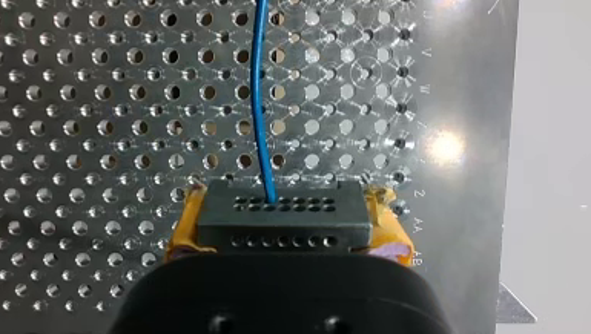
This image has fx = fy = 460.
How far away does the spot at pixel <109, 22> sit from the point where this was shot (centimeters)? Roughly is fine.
26 cm
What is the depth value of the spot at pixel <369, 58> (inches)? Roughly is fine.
11 in
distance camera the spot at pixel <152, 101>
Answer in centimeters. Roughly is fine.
27 cm
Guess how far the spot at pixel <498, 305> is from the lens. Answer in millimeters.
296 mm
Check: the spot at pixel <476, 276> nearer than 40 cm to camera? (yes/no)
Yes
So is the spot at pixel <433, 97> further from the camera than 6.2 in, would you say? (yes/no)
Yes
